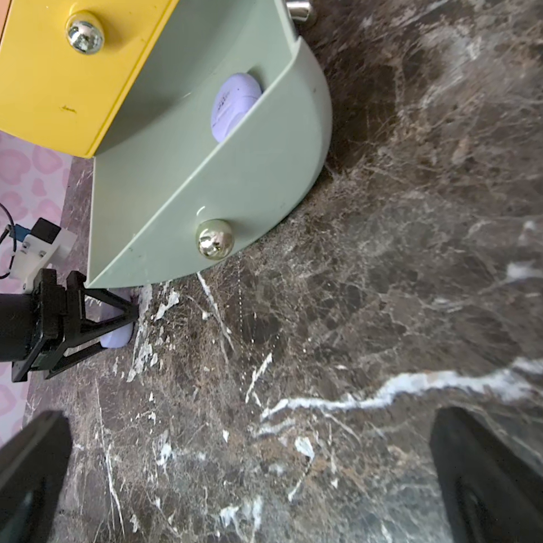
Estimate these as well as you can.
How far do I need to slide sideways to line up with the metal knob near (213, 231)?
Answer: Left: 19 mm
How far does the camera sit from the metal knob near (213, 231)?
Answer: About 214 mm
